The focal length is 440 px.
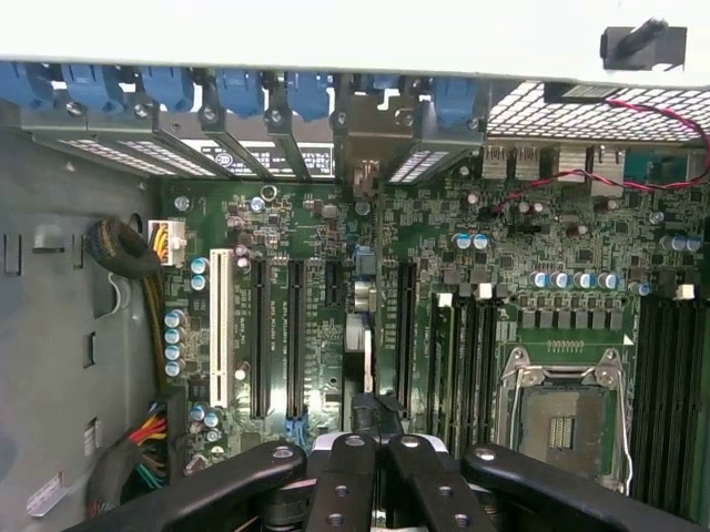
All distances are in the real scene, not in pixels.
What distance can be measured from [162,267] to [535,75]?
21.0cm

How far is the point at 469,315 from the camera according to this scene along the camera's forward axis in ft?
0.812

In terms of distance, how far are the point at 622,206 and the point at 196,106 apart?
0.773 ft

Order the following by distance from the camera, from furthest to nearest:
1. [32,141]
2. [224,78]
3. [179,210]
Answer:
1. [179,210]
2. [32,141]
3. [224,78]

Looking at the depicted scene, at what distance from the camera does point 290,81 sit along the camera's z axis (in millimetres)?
120

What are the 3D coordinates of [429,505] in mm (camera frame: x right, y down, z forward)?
(14, 42, 78)

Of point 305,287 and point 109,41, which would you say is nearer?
point 109,41

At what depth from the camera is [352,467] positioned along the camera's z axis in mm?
94

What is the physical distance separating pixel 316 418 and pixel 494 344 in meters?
0.111

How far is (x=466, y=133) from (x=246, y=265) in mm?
143

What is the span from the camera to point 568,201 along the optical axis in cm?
24.8

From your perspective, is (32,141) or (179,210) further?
(179,210)

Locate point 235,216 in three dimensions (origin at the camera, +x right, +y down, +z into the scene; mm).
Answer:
(-65, -30, 242)

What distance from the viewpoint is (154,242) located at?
21.2 cm

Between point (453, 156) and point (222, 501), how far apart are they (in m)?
0.129

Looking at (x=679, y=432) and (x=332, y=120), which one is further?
(x=679, y=432)

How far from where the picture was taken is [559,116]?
0.174 meters

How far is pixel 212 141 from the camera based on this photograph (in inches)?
6.05

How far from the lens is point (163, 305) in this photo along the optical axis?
0.242 meters

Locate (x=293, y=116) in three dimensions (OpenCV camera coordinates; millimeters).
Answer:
(-19, -47, 133)

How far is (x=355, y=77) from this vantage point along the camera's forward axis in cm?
13.0

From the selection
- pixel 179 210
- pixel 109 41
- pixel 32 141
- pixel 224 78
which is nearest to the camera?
pixel 109 41

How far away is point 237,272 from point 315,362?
67 mm
